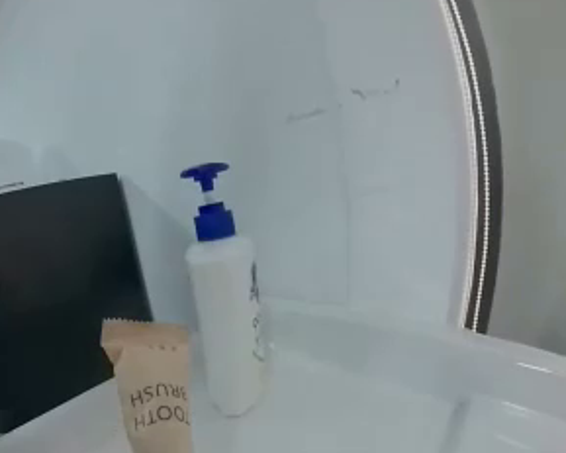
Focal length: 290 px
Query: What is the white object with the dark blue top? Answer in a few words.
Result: A pump bottle
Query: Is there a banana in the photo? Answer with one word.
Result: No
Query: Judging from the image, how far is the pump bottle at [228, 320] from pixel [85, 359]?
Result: Straight-line distance, the pump bottle at [228, 320] to pixel [85, 359]: 17.1 in.
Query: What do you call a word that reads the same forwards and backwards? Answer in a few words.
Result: A palindrome
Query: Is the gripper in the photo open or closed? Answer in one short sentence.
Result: The gripper's fingers can't be seen clearly, so it isn't possible to tell.
